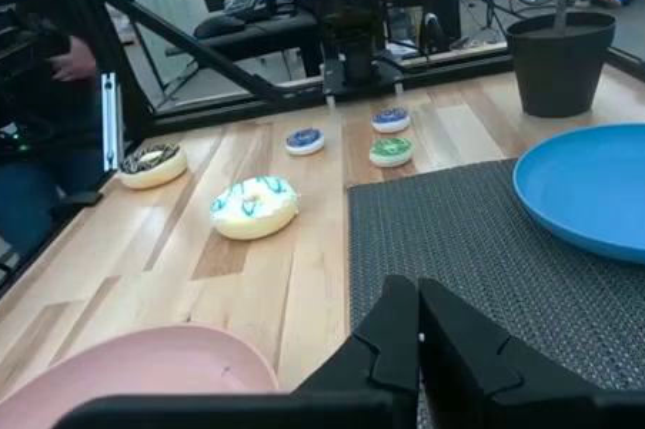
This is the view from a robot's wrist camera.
[request] The cream donut at pixel x=253, y=210 — how wide is it in reality, in mm?
[reply] Around 81mm across.
[request] Please report the distance between the lens and the pink plate. [mm]
[reply] The camera is 301mm from the pink plate.
